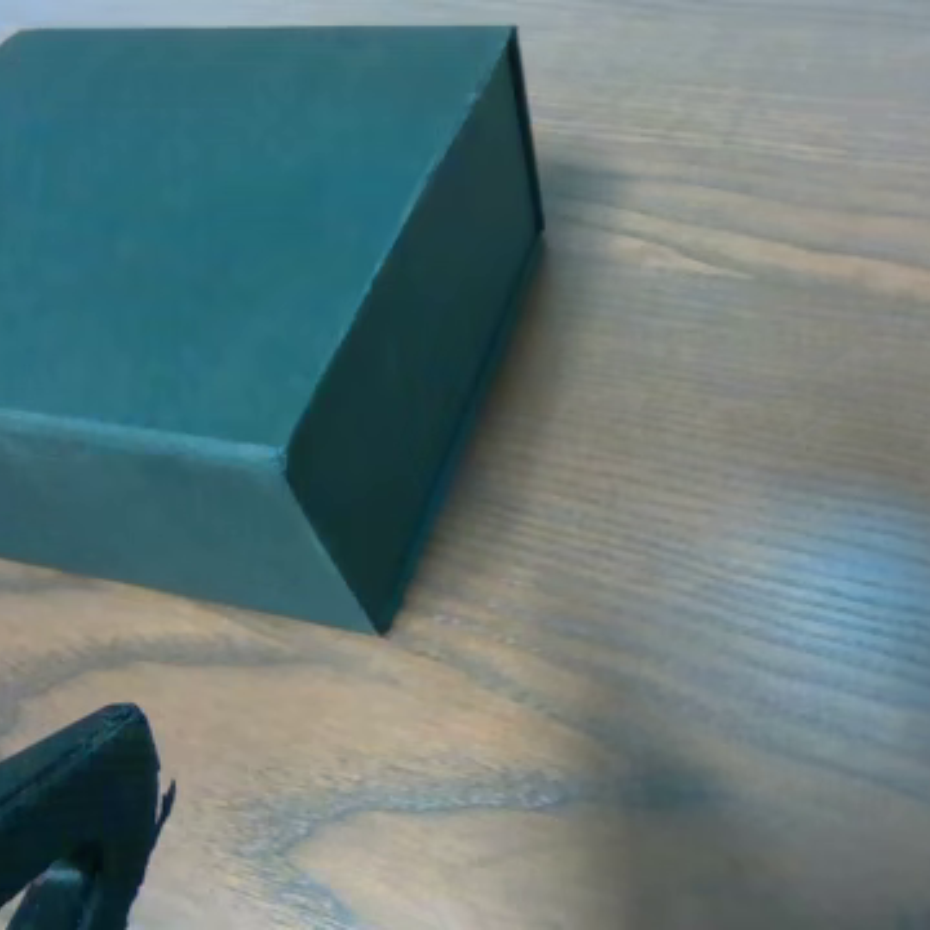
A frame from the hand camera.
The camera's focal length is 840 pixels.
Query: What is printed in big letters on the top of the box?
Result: Nothing is printed on top of the box; its surface is plain.
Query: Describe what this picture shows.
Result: A dark teal box with slanted sides sits on a wood-grain surface, with part of a dark gripper visible at the lower left.
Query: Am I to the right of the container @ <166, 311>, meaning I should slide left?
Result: Yes
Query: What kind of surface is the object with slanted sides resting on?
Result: It is resting on a wood-grain surface.
